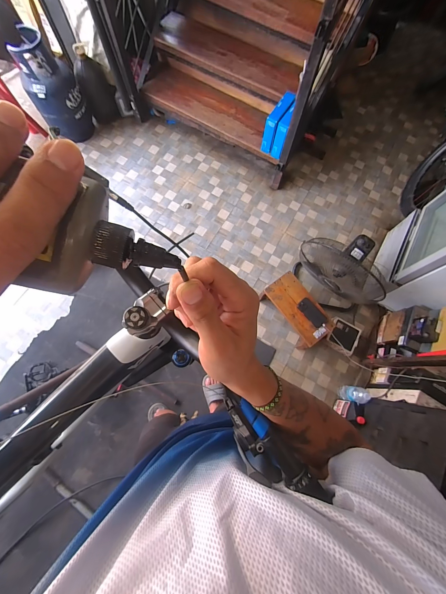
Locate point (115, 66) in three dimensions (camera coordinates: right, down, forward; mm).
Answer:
(-663, -1425, 1554)

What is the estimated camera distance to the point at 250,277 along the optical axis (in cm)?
165.4

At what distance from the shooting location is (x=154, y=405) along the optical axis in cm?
139.6

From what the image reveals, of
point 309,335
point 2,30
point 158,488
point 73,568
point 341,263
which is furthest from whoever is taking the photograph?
point 2,30

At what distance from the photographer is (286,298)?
1399mm

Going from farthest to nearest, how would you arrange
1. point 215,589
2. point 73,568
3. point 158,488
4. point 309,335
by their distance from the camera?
point 309,335 → point 158,488 → point 73,568 → point 215,589

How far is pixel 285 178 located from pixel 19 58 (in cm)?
182.6

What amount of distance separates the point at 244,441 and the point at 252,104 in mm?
2010

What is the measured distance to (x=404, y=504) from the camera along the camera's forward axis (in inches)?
9.68

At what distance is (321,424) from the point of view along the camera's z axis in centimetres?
32.3

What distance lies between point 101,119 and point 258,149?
4.125 ft

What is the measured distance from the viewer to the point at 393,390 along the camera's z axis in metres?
1.26

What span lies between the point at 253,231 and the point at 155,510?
5.445 feet

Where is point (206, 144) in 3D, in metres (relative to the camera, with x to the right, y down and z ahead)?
(-0.126, -1.201, 1.974)

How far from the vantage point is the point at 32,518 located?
1.23m

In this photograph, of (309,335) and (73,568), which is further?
(309,335)

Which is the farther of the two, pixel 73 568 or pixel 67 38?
pixel 67 38

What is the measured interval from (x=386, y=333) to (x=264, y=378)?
1.56m

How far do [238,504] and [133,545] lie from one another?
0.343 feet

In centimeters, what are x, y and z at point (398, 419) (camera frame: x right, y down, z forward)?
(71.3, 49.6, 102.2)

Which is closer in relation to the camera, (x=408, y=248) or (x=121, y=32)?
(x=408, y=248)

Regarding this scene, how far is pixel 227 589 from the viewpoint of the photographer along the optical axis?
18.4cm

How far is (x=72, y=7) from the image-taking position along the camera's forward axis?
1.45 meters
